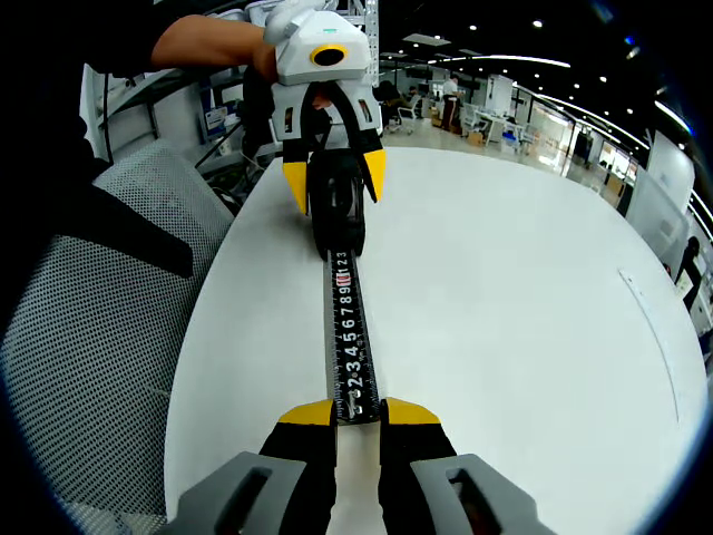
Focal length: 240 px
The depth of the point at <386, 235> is 0.232 metres.
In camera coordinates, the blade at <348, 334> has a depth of 0.147 metres.
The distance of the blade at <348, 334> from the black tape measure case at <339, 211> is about 0.103 metres.
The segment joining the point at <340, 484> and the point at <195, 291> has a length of 0.230 metres.
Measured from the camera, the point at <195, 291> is 0.214 metres away.
